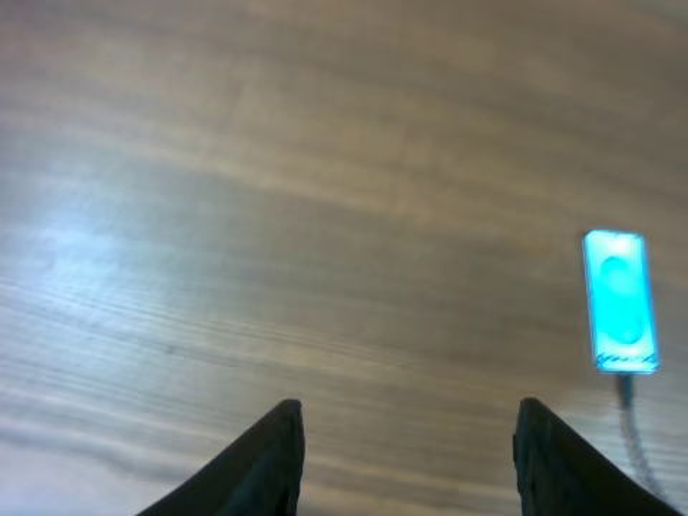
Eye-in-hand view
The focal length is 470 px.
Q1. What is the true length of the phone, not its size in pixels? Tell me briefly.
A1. close to 5.8 in

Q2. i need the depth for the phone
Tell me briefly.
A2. I'd say 18.7 in.

